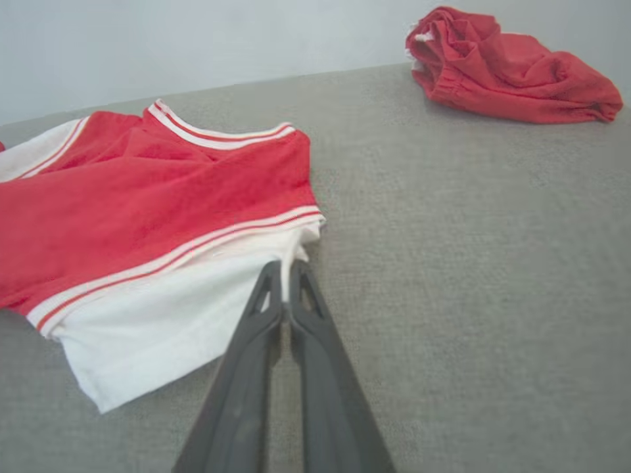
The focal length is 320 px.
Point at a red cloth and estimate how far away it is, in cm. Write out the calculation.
Location: (491, 74)
Endpoints: (408, 47), (619, 94)
Size in the image = sqrt((619 - 408)**2 + (94 - 47)**2) = 216 px
True size ~ 17.7 cm
Depth = focal length * true size / size in the image = 320 * 17.7 / 216 = 26.2 cm
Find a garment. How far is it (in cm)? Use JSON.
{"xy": [105, 228], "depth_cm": 17.7}
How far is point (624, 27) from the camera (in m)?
0.484
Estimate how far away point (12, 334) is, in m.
0.173
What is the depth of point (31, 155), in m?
0.268
